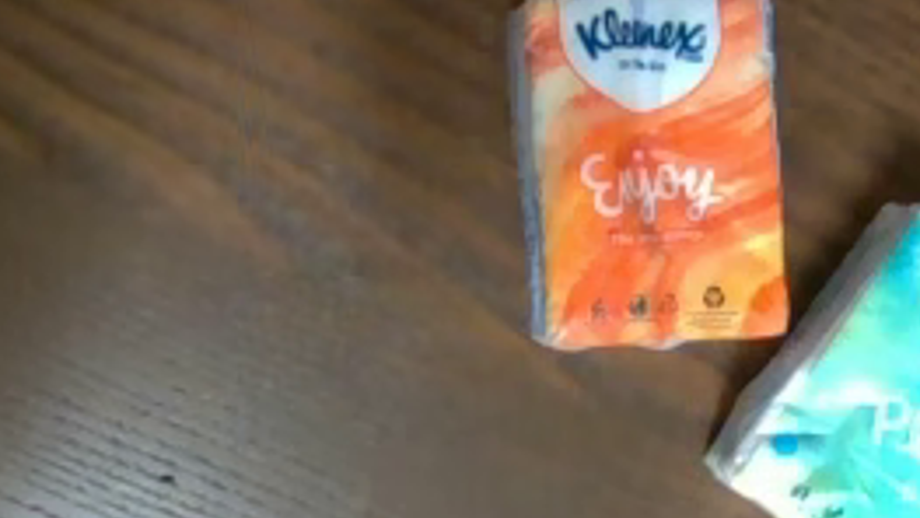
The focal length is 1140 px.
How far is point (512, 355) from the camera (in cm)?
26.2
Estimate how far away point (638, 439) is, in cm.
26.6
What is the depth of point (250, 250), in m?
0.254
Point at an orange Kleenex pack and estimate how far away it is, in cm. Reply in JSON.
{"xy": [645, 47], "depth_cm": 23.0}
